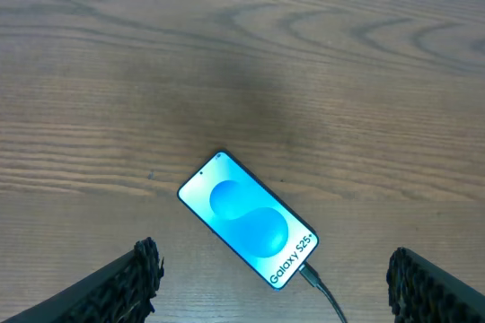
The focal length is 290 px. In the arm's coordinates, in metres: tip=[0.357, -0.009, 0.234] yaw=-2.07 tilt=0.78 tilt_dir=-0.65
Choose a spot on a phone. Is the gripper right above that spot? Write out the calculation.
Phone: at (263, 230)
Where the gripper would land: (241, 259)
Offset right in the image: about 0.023 m
Offset up in the image: about 0.032 m
Image right, in the arm's axes = (cos(yaw), sin(yaw)) = (cos(-2.07), sin(-2.07)) = (-0.479, -0.878)
Image up, in the arm's axes = (-sin(yaw), cos(yaw)) = (0.878, -0.479)
Move = offset right * image right + offset up * image up = 0.023 * (-0.479, -0.878) + 0.032 * (0.878, -0.479) = (0.017, -0.036) m
Goal = tip + move = (0.357, -0.009) + (0.017, -0.036) = (0.374, -0.045) m
Length of the move = sqrt(0.017^2 + (-0.036)^2) = 0.040 m
Lined up (within 0.02 m)? 0.040 >= 0.02, so no
